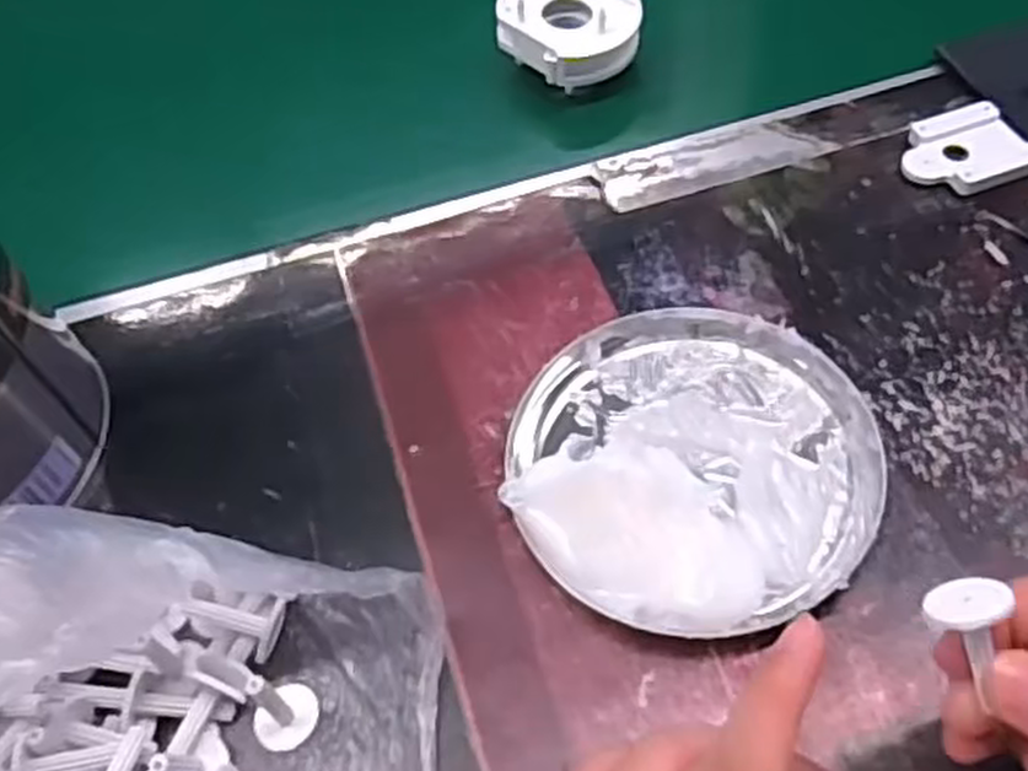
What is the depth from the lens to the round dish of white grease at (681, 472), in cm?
33.9
